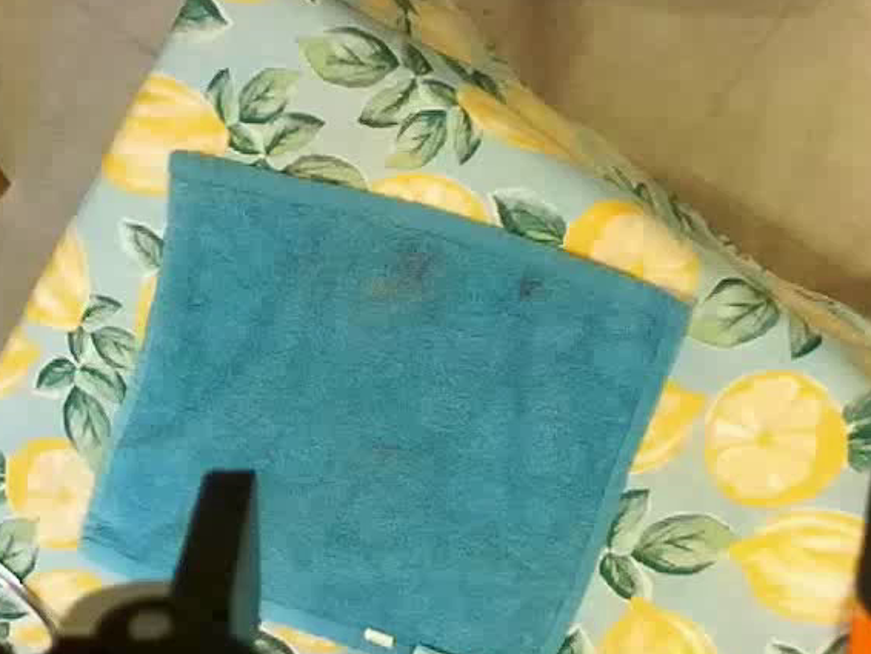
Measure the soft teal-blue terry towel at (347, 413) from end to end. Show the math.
True span ≈ 29.9 cm
Edges: (144, 345), (615, 503)
Span in pixels = sqrt((615 - 144)^2 + (503 - 345)^2) = 497 px
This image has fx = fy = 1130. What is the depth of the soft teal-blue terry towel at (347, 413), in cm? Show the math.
Depth = focal length * true span / span in pixels = 1130 * 29.9 / 497 = 68.0 cm
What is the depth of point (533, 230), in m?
0.62
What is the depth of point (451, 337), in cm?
64.8
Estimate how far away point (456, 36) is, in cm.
68.4
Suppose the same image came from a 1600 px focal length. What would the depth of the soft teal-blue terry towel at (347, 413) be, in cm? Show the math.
Depth = focal length * true span / span in pixels = 1600 * 29.9 / 497 = 96.3 cm
